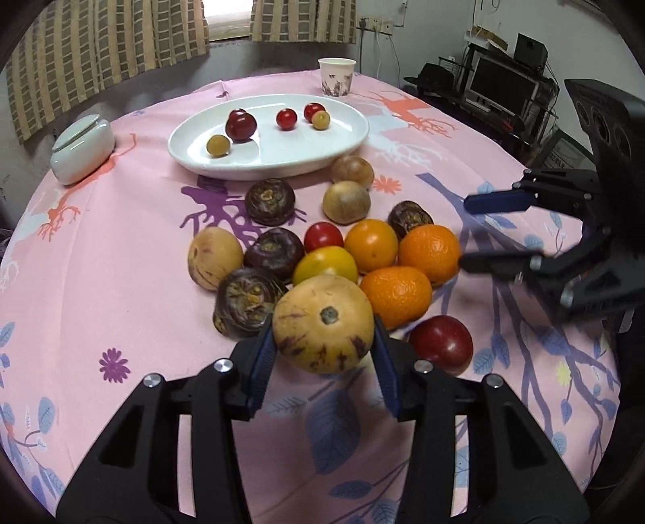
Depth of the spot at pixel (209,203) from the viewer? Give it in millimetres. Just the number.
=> 205
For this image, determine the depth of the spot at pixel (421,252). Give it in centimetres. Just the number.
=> 15.0
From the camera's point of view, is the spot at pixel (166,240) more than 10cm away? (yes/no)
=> Yes.
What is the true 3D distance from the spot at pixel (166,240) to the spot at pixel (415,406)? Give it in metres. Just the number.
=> 0.210
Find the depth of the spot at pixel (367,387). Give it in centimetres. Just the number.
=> 12.8
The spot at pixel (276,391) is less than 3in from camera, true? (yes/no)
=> No.
